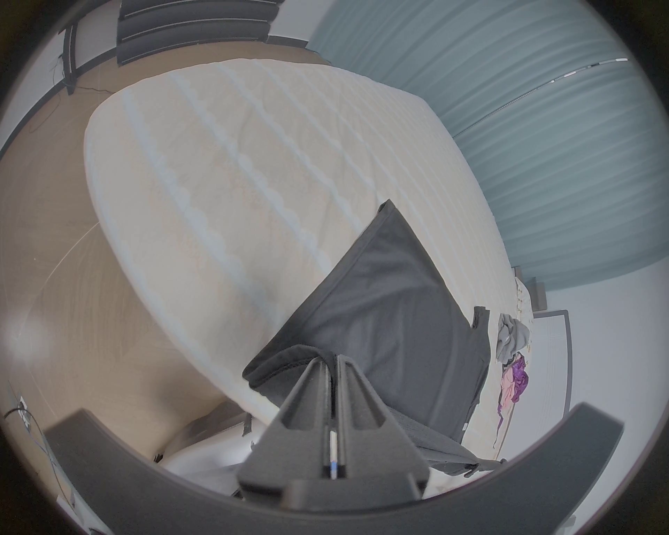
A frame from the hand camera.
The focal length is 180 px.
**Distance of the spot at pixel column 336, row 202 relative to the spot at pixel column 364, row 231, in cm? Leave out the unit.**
5.5

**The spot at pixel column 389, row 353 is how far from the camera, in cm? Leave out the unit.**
22.4

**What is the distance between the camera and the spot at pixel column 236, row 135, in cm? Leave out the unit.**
17.1

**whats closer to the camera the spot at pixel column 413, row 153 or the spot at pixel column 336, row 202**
spot at pixel column 336, row 202

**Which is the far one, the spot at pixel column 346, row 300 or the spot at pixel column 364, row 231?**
spot at pixel column 364, row 231

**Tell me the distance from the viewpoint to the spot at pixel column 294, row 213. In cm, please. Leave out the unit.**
19.5

